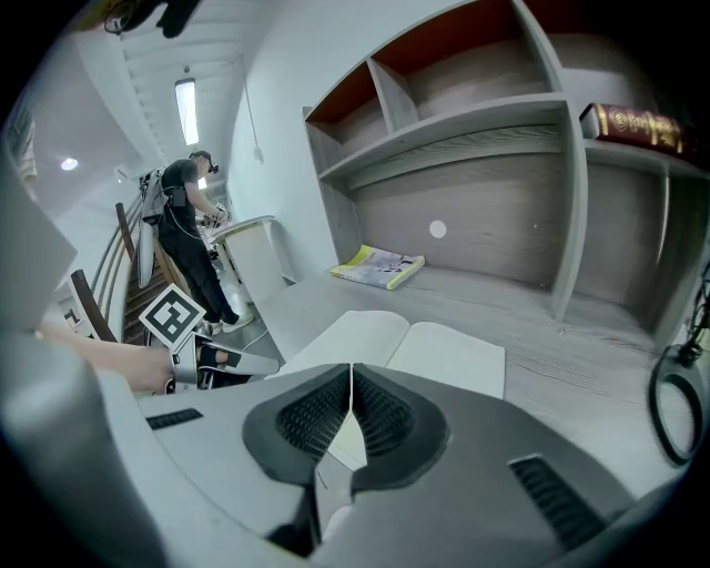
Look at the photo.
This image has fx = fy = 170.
How far do you reckon the spot at pixel (235, 155) is from the spot at pixel (291, 210) (centimeters)?

The distance is about 184.1 cm.

How far do you reckon the spot at pixel (310, 387) is from the spot at pixel (418, 190) (centimeters)?

The distance is about 50.5 cm.

How far do you reckon the spot at pixel (280, 159) is from the spot at pixel (225, 145) (centimeters)?

The distance is about 258.8 cm.

Which is farther out, the spot at pixel (310, 387) or the spot at pixel (418, 190)?

The spot at pixel (418, 190) is the more distant one.

How far does the camera sit from the spot at pixel (331, 255) (centimeters)?

I'd estimate 97.8 cm.

Out of the spot at pixel (235, 155) and the spot at pixel (280, 159), which one is the farther away?

The more distant is the spot at pixel (235, 155).

Camera distance of the spot at pixel (291, 210) (centimeters)?

111.7 cm.

Quick sanity check: the spot at pixel (225, 145) more than 400 cm out from the camera? (Y/N)

N

